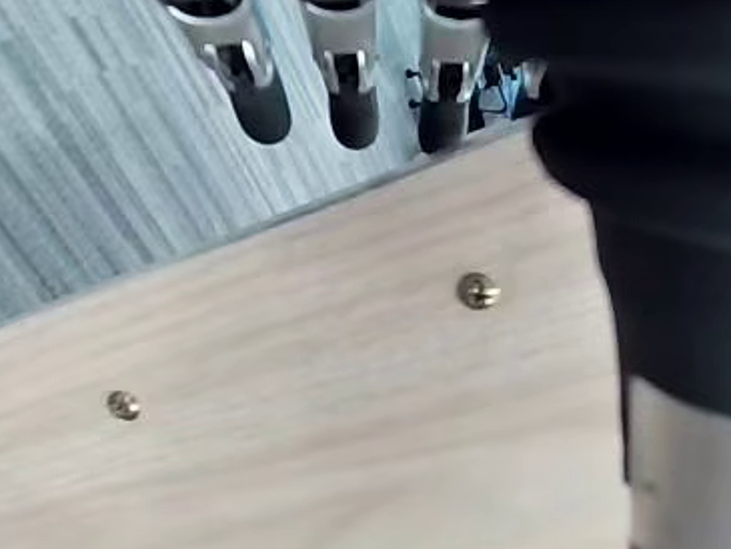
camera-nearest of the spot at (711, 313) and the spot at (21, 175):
spot at (711, 313)
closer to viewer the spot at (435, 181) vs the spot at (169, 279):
spot at (435, 181)
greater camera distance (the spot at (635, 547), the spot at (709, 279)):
spot at (635, 547)
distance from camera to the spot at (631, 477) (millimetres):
64
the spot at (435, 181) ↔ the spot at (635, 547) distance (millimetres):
72
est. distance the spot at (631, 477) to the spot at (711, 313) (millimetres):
27
